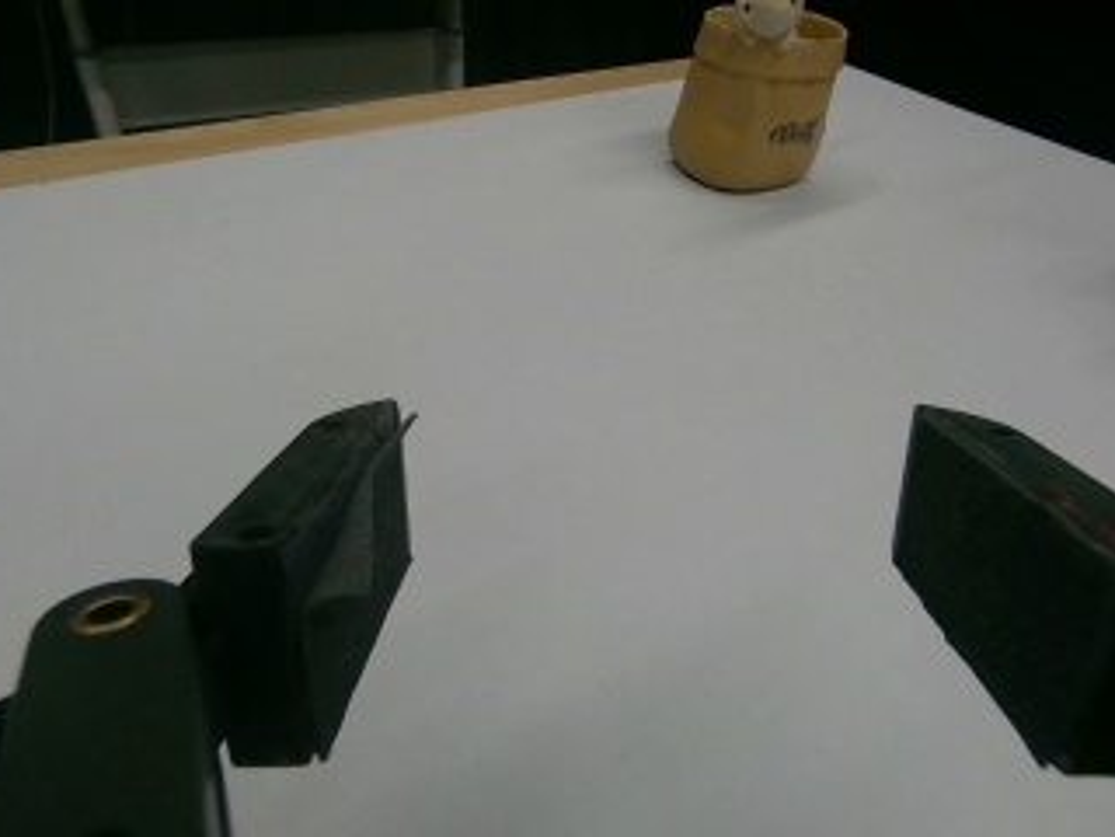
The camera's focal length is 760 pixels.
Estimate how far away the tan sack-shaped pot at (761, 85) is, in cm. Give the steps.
Real size ≈ 7.3 cm
Edge pixels: (688, 78), (822, 117)
Size in pixels = sqrt((822 - 688)^2 + (117 - 78)^2) = 140 px
Depth = focal length * real size / size in pixels = 760 * 7.3 / 140 = 39.6 cm
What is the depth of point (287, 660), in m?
0.070
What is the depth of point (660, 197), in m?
0.402
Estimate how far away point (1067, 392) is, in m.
0.301
